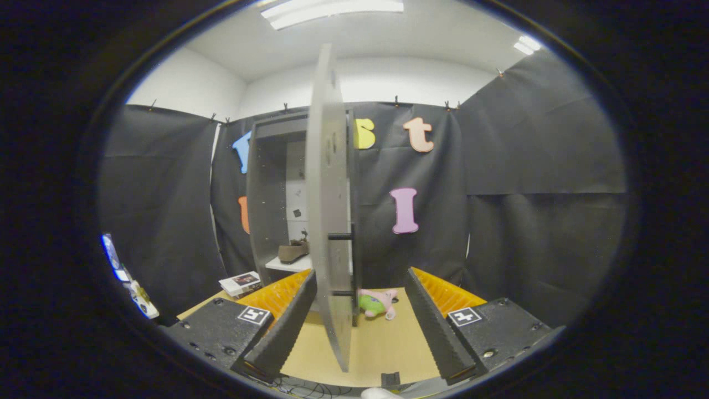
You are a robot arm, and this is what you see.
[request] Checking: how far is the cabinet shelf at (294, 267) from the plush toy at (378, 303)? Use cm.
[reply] 40.2 cm
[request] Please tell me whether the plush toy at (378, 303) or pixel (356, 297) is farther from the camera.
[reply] the plush toy at (378, 303)
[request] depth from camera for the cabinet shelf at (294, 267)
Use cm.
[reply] 60.2 cm
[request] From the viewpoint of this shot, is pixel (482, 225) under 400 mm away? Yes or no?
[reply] no
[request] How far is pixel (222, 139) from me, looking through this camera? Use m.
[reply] 1.098 m
